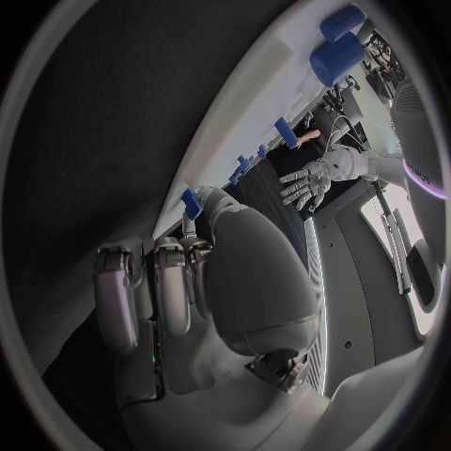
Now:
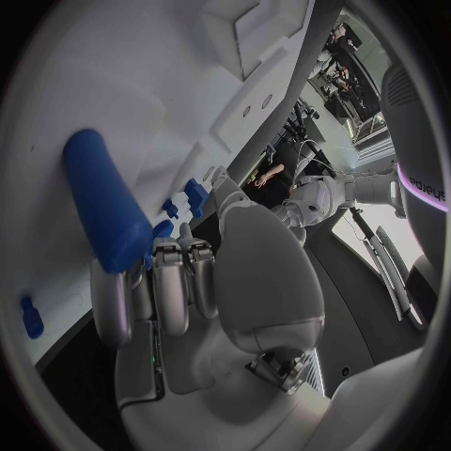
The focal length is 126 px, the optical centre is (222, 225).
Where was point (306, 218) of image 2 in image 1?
[332, 173]
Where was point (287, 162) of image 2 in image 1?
[323, 128]
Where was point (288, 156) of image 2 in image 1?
[325, 123]
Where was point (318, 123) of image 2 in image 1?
[357, 96]
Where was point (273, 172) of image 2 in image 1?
[309, 136]
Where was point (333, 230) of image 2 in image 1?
[361, 209]
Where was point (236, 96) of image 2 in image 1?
[300, 97]
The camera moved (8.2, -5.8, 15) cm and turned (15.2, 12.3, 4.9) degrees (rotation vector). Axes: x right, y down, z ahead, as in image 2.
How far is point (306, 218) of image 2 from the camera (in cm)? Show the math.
Same point in image 1: (332, 173)
Lens distortion: too large to triangulate
Depth ≈ 27.8 cm
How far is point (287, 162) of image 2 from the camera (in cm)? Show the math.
Same point in image 1: (323, 128)
Lens distortion: too large to triangulate
Depth ≈ 141.1 cm
